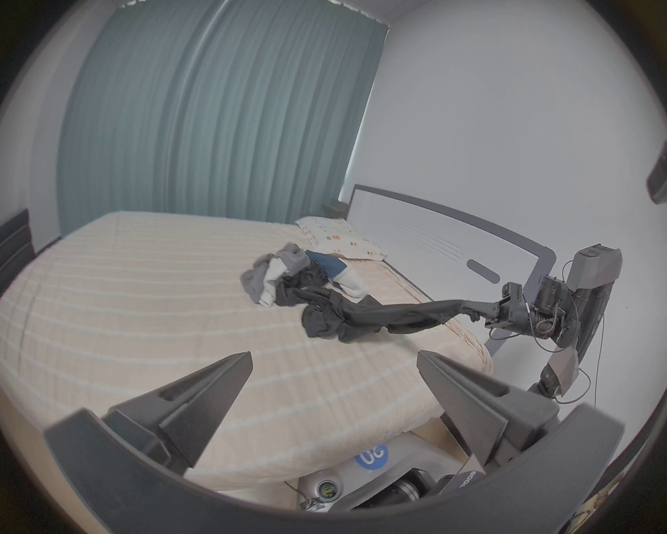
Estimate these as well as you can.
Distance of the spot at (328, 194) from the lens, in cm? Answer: 183.8cm.
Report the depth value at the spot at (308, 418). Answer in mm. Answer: 279mm.
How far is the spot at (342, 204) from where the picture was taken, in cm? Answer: 171.5cm.
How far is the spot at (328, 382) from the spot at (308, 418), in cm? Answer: 9.6cm.
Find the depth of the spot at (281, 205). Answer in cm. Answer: 168.0cm.
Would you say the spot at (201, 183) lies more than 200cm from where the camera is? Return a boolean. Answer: False
